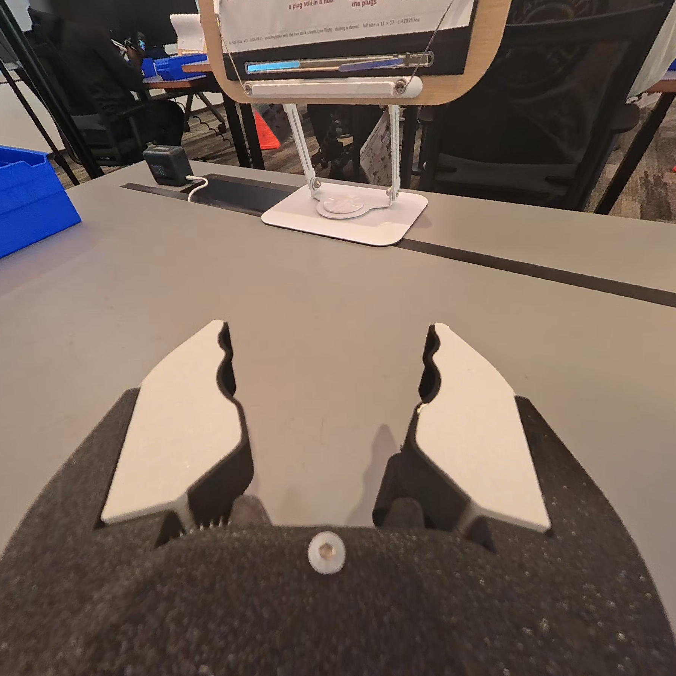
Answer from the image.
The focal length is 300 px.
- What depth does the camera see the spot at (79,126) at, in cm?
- 196 centimetres.
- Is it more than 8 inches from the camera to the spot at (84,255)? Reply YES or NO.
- YES.
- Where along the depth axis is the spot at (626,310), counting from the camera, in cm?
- 29 centimetres.
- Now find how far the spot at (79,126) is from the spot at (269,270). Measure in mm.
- 2603 millimetres.
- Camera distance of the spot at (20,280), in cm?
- 40 centimetres.
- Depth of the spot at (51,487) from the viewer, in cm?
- 6 centimetres.
